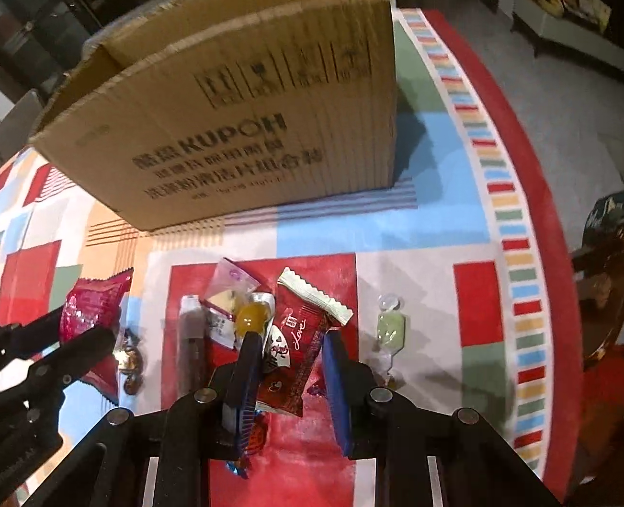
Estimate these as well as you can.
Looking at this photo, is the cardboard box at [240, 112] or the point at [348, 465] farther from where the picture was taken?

the point at [348, 465]

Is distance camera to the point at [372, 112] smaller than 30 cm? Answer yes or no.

yes

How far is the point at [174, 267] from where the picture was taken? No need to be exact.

24 cm

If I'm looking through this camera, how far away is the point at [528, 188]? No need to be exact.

20 cm

